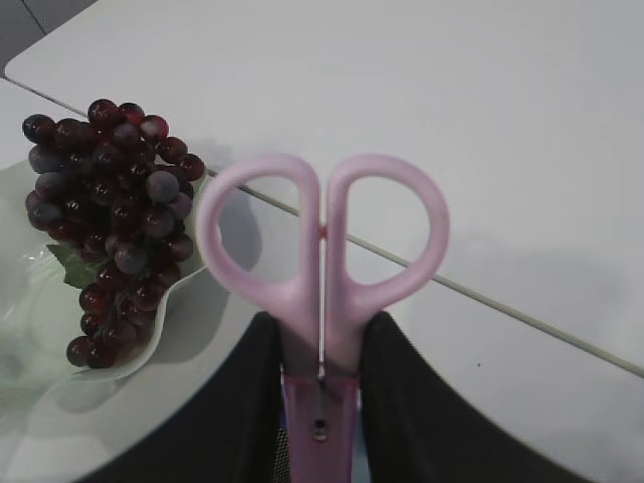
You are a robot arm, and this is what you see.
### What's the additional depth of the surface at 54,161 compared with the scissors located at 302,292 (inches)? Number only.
7.8

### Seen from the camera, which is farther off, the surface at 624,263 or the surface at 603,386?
surface at 624,263

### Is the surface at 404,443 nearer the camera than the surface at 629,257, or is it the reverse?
surface at 404,443

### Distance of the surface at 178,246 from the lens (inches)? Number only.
12.2

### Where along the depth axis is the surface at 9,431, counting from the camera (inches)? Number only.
11.9

